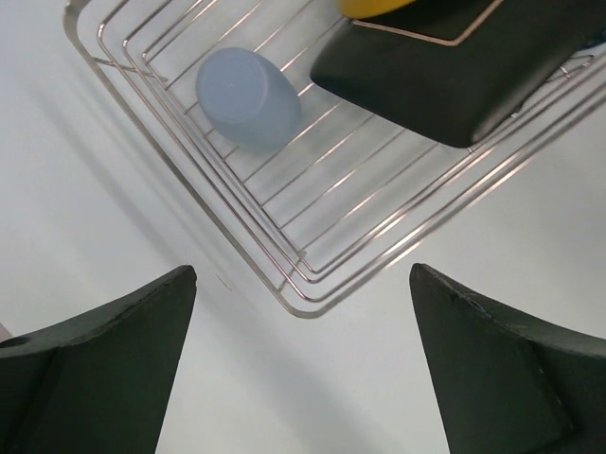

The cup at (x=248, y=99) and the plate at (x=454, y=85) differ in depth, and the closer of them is the plate.
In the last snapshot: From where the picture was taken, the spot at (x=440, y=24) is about 9.1 in away.
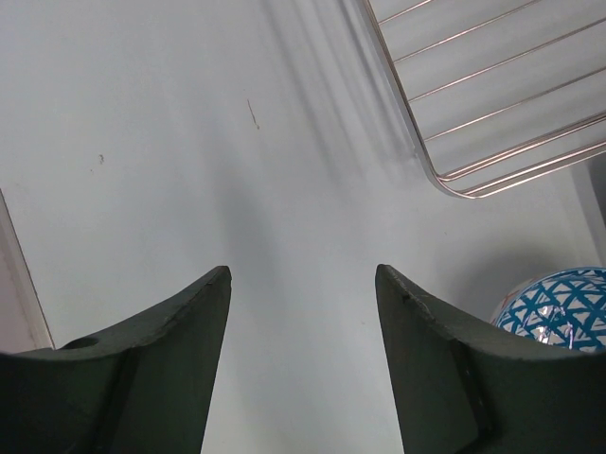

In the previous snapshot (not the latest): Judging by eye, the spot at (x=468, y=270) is 15.1 in from the camera.
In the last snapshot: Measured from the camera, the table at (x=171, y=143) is 12.2 in away.
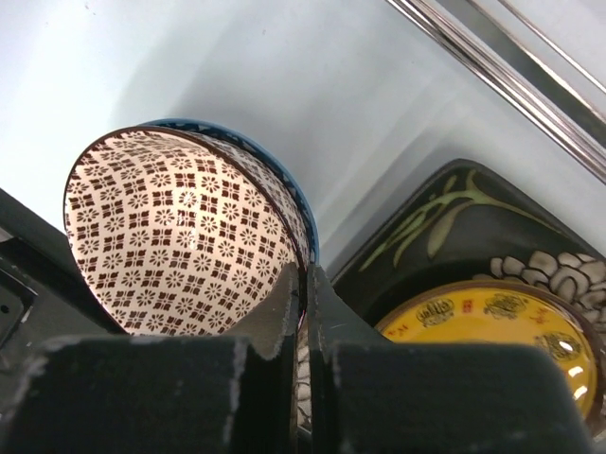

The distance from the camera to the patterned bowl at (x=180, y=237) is 7.5 in.
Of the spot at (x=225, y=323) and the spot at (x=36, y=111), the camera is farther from the spot at (x=36, y=111).
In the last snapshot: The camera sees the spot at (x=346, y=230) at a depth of 8.7 in.
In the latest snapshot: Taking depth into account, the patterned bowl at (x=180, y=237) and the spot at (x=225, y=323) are 2.0 in apart.
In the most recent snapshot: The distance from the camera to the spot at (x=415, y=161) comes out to 8.2 in.
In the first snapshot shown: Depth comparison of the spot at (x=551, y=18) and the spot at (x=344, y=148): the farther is the spot at (x=344, y=148).
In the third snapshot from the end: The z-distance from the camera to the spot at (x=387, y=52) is 9.9 in.
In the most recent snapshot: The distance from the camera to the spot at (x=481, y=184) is 7.2 in.
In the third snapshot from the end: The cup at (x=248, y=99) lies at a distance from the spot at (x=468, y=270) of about 11.0 in.
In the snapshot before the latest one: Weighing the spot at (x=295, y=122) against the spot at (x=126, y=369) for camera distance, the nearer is the spot at (x=126, y=369).
